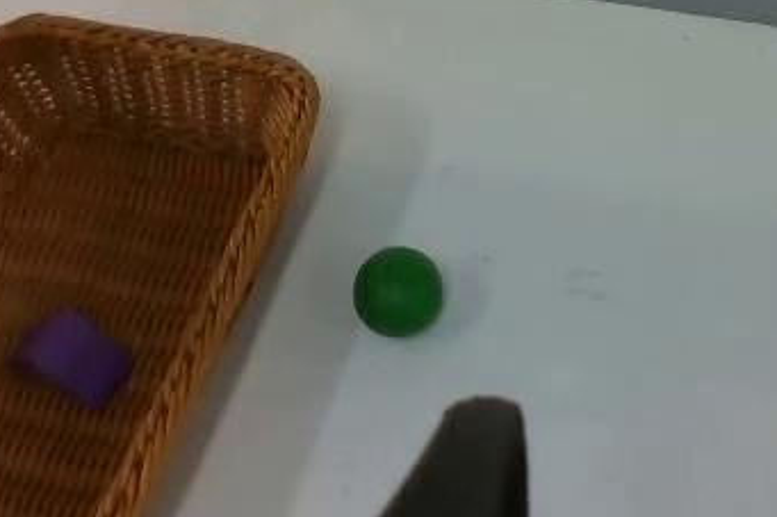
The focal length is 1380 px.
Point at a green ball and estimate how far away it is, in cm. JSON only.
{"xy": [397, 285], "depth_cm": 66.6}
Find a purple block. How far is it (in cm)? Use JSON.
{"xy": [69, 349], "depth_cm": 65.5}
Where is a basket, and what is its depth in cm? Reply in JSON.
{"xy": [99, 171], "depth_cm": 75.7}
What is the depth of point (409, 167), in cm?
75.9
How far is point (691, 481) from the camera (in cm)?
63.5
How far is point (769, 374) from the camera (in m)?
0.668
